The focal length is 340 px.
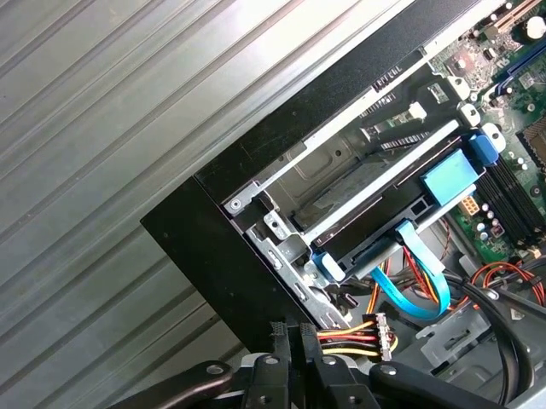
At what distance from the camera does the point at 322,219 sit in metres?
0.191

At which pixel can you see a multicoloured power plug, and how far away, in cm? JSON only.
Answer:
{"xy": [359, 334], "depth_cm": 17.6}

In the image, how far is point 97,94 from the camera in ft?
1.081

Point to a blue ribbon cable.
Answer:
(432, 262)

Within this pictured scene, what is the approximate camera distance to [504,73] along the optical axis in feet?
1.053

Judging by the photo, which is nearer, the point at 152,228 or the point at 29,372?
the point at 152,228

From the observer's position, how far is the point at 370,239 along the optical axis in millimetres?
193

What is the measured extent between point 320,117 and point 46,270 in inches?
13.07

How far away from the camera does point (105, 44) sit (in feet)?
1.066

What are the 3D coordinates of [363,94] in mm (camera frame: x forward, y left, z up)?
(168, -45, 58)

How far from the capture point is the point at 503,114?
1.074ft

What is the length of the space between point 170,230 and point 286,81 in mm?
226

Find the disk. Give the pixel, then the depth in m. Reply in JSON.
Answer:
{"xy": [379, 224], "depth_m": 0.191}

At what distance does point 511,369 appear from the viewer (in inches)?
9.45

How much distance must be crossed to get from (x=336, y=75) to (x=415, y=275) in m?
0.193

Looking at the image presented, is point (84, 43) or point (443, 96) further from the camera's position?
point (84, 43)

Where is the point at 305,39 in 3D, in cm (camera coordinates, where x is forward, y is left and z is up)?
(33.1, -3.2, 16.7)

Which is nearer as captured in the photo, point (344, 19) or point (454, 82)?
point (454, 82)

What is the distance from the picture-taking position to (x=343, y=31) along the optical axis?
33.1 cm

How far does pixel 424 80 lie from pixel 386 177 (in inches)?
2.46
